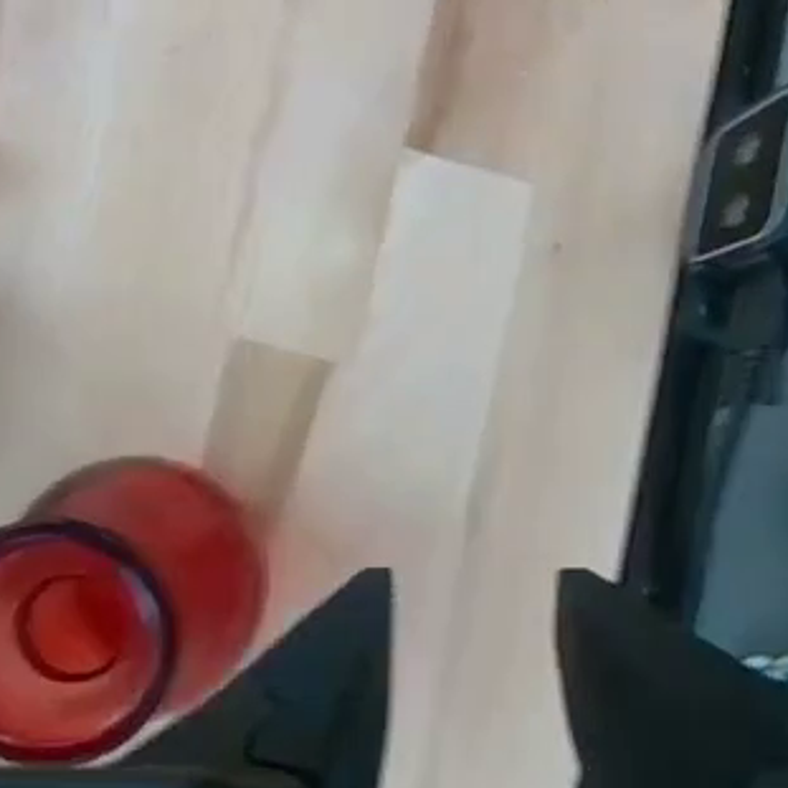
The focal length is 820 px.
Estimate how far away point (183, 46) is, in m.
0.245
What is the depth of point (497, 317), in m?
0.257
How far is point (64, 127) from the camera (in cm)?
24.0
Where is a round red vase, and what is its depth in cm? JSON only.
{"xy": [97, 604], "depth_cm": 15.1}
